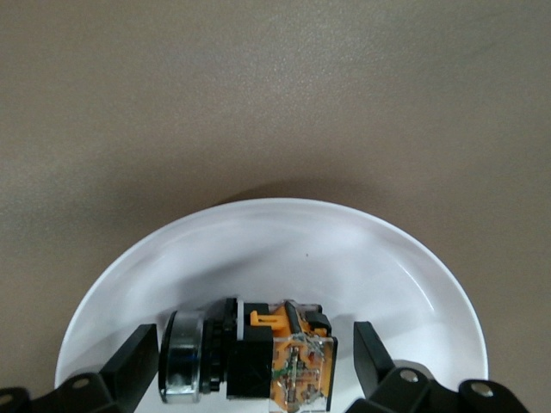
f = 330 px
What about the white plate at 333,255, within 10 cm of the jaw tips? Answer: Yes.
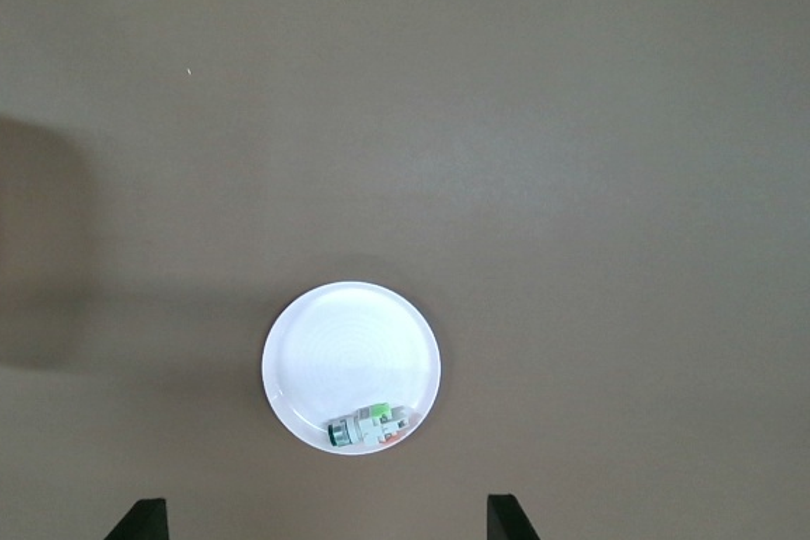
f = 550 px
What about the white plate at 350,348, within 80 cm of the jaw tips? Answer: Yes.
